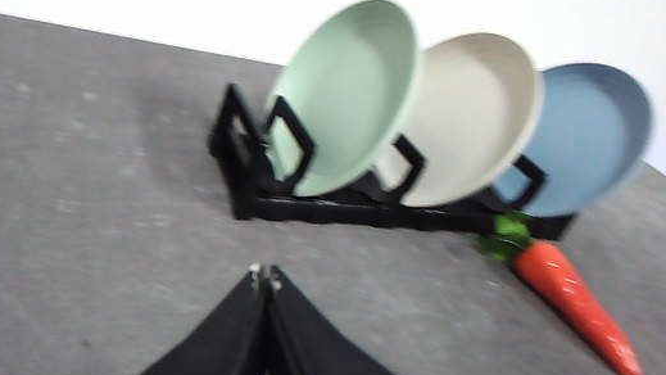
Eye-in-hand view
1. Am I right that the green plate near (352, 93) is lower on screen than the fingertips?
No.
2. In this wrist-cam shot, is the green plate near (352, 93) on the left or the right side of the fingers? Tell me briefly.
My answer: right.
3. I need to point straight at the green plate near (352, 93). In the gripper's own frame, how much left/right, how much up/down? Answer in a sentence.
Shift 8.3 centimetres to the right and 5.6 centimetres down.
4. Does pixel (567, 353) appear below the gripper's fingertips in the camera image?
Yes.
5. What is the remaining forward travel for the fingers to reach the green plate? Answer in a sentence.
The green plate is 43.0 centimetres ahead.
